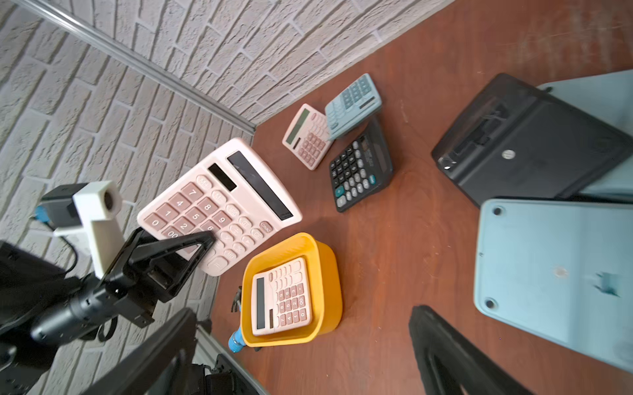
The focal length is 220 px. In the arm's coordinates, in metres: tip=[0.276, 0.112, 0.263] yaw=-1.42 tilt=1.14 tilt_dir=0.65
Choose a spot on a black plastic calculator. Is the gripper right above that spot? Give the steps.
Black plastic calculator: at (361, 169)
Where the gripper would land: (469, 316)
Error right in the image ≈ -0.103 m
Error up in the image ≈ 0.222 m
Image right, in the arm's axes = (cos(yaw), sin(yaw)) = (cos(-1.42), sin(-1.42)) = (0.150, -0.989)
Image up, in the arm's axes = (-sin(yaw), cos(yaw)) = (0.989, 0.150)
Move = error right * image right + error up * image up = -0.103 * (0.150, -0.989) + 0.222 * (0.989, 0.150) = (0.204, 0.135) m
Goal = tip + move = (0.276, 0.112) + (0.204, 0.135) = (0.480, 0.247) m
Distance to move = sqrt(0.204^2 + 0.135^2) = 0.245 m
Lined up (within 0.02 m)? 0.245 >= 0.02, so no
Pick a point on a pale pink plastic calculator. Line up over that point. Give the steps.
Pale pink plastic calculator: at (229, 198)
Where the gripper would land: (469, 316)
Error right in the image ≈ -0.171 m
Error up in the image ≈ 0.122 m
Image right, in the arm's axes = (cos(yaw), sin(yaw)) = (cos(-1.42), sin(-1.42)) = (0.150, -0.989)
Image up, in the arm's axes = (-sin(yaw), cos(yaw)) = (0.989, 0.150)
Move = error right * image right + error up * image up = -0.171 * (0.150, -0.989) + 0.122 * (0.989, 0.150) = (0.095, 0.187) m
Goal = tip + move = (0.276, 0.112) + (0.095, 0.187) = (0.371, 0.299) m
Distance to move = sqrt(0.095^2 + 0.187^2) = 0.210 m
Lined up to begin with (within 0.02 m)? 0.210 >= 0.02, so no
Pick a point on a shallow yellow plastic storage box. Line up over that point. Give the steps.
Shallow yellow plastic storage box: at (297, 246)
Where the gripper would land: (469, 316)
Error right in the image ≈ -0.253 m
Error up in the image ≈ 0.114 m
Image right, in the arm's axes = (cos(yaw), sin(yaw)) = (cos(-1.42), sin(-1.42)) = (0.150, -0.989)
Image up, in the arm's axes = (-sin(yaw), cos(yaw)) = (0.989, 0.150)
Move = error right * image right + error up * image up = -0.253 * (0.150, -0.989) + 0.114 * (0.989, 0.150) = (0.075, 0.267) m
Goal = tip + move = (0.276, 0.112) + (0.075, 0.267) = (0.351, 0.379) m
Distance to move = sqrt(0.075^2 + 0.267^2) = 0.277 m
Lined up to begin with (within 0.02 m)? 0.277 >= 0.02, so no
